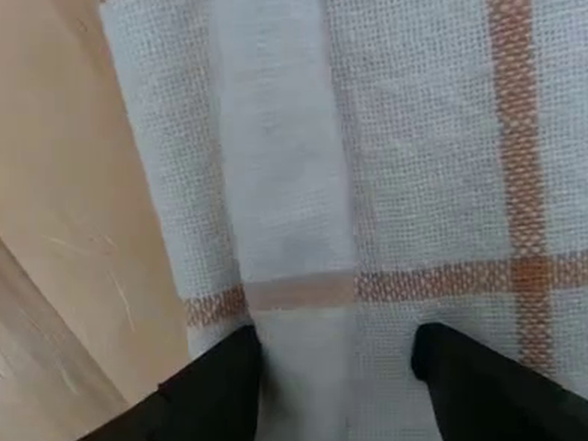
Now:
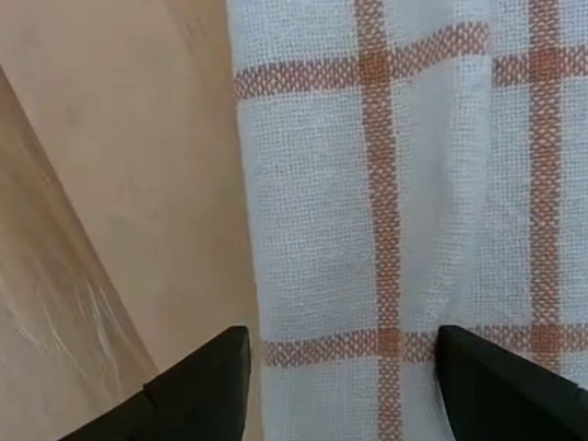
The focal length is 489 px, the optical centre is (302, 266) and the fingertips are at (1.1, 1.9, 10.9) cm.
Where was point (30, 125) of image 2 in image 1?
out of view
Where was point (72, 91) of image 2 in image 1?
out of view
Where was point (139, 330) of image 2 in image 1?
[100, 364]
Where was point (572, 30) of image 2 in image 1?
out of view
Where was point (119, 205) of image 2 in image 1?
[52, 235]
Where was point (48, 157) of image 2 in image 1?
out of view
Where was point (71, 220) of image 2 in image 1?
[4, 255]
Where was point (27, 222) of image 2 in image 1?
out of view
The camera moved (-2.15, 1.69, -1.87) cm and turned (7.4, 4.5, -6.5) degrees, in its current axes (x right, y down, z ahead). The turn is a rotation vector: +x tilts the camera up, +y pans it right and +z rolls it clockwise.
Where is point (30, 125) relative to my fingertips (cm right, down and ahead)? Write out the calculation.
In image 1: out of view, so can't triangulate
Estimated depth: about 13.4 cm
Right of the camera = (x - centre x) * depth / focal length = (30 - 302) * 13.4 / 489 = -7.5 cm
Down from the camera = (y - centre y) * depth / focal length = (125 - 266) * 13.4 / 489 = -3.9 cm
From the fingertips = (right, down, depth) - fingertips = (-7.5, -3.9, 13.4) - (1.1, 1.9, 10.9) = (-8.6, -5.8, 2.5) cm
Would the fingertips close on that exact spot? no
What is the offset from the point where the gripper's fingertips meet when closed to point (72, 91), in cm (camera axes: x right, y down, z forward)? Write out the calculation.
In image 1: out of view, so can't triangulate
Estimated depth: about 13.1 cm
Right of the camera = (x - centre x) * depth / focal length = (72 - 302) * 13.1 / 489 = -6.2 cm
Down from the camera = (y - centre y) * depth / focal length = (91 - 266) * 13.1 / 489 = -4.7 cm
From the fingertips = (right, down, depth) - fingertips = (-6.2, -4.7, 13.1) - (1.1, 1.9, 10.9) = (-7.3, -6.6, 2.2) cm
Would the fingertips close on that exact spot? no
